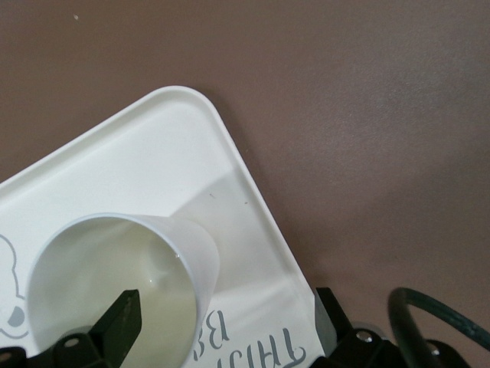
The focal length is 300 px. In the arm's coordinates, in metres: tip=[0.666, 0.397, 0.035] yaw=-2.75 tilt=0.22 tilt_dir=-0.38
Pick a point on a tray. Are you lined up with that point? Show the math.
Tray: pixel (164, 157)
Going straight down, the gripper lands at: (227, 293)
Error right in the image ~ -0.051 m
Error up in the image ~ 0.082 m
Image right, in the arm's axes = (cos(yaw), sin(yaw)) = (cos(-2.75), sin(-2.75)) = (-0.924, -0.382)
Image up, in the arm's axes = (-sin(yaw), cos(yaw)) = (0.382, -0.924)
Move = error right * image right + error up * image up = -0.051 * (-0.924, -0.382) + 0.082 * (0.382, -0.924) = (0.078, -0.056) m
Target = tip + move = (0.666, 0.397) + (0.078, -0.056) = (0.744, 0.341) m
Length of the move = sqrt(0.078**2 + (-0.056)**2) = 0.096 m
Lined up (within 0.02 m)? 0.096 >= 0.02, so no
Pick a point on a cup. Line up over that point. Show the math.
Cup: pixel (104, 254)
Going straight down, the gripper lands at: (227, 293)
Error right in the image ~ -0.068 m
Error up in the image ~ 0.022 m
Image right, in the arm's axes = (cos(yaw), sin(yaw)) = (cos(-2.75), sin(-2.75)) = (-0.924, -0.382)
Image up, in the arm's axes = (-sin(yaw), cos(yaw)) = (0.382, -0.924)
Move = error right * image right + error up * image up = -0.068 * (-0.924, -0.382) + 0.022 * (0.382, -0.924) = (0.071, 0.006) m
Target = tip + move = (0.666, 0.397) + (0.071, 0.006) = (0.737, 0.403) m
Length of the move = sqrt(0.071**2 + 0.006**2) = 0.071 m
Lined up before the move (within 0.02 m)? 0.071 >= 0.02, so no
